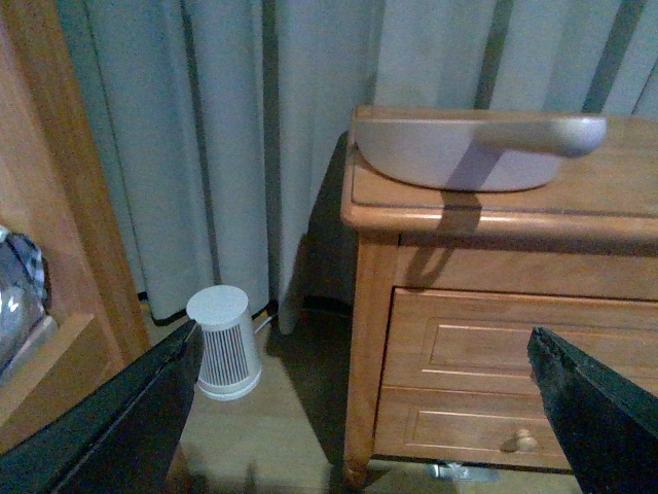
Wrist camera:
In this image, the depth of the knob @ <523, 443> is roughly 51.6 cm.
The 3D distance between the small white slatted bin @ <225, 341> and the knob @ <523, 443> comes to 48.3 cm.
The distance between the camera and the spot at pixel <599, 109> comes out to 64.8 cm.
